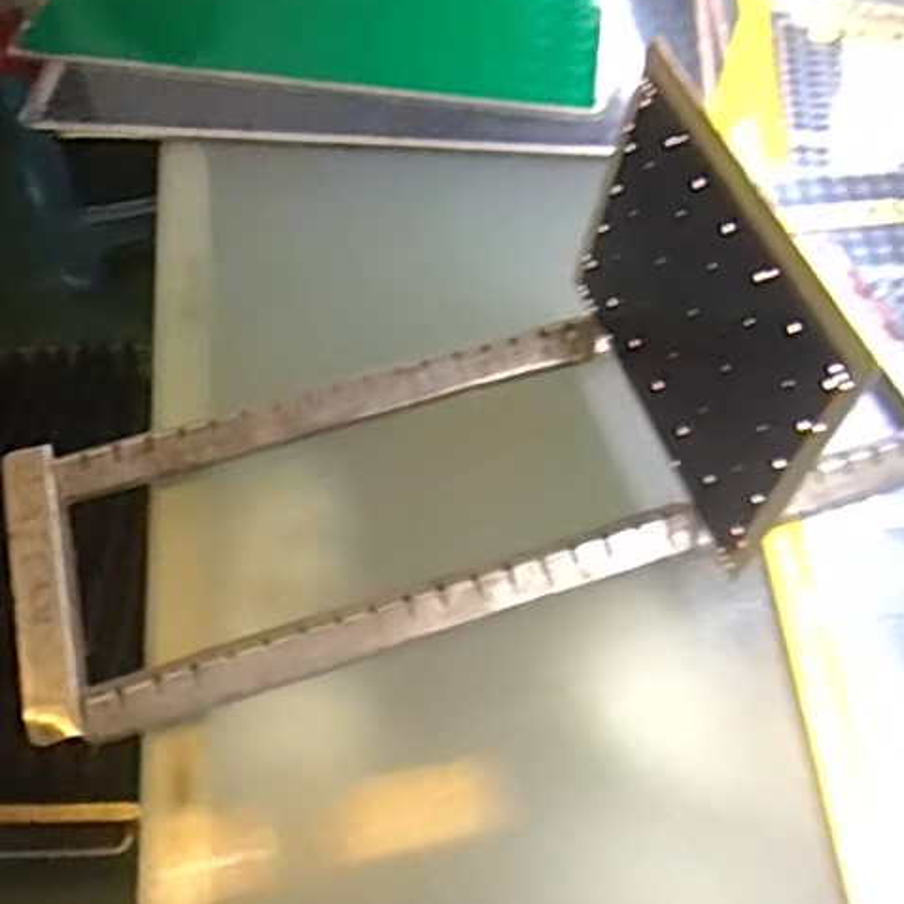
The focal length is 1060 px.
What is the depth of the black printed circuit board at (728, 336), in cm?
58.0
